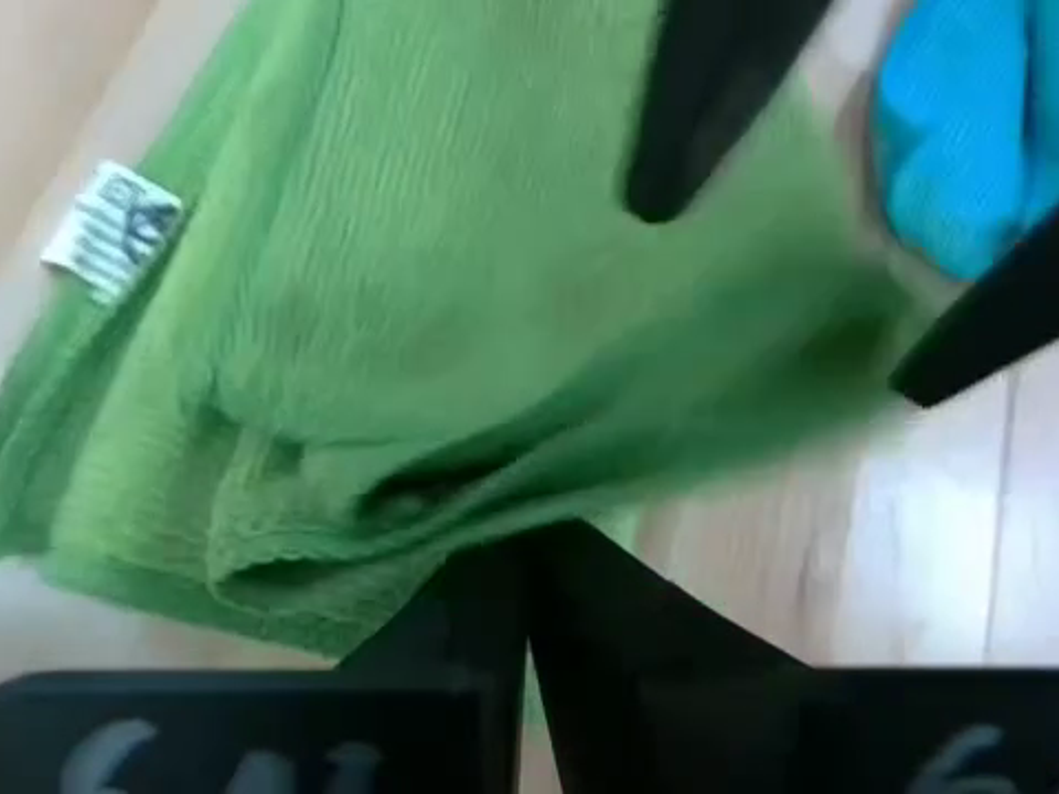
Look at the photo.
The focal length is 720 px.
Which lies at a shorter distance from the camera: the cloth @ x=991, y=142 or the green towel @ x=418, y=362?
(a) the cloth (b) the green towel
b
